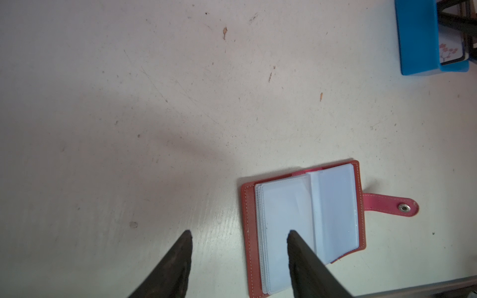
Along the tool axis, the red card holder at (393, 205) sits beyond the tool tip by 0.079 m.
Taken left-right from the claw, the red card holder at (393, 205) is located 0.177 m right.
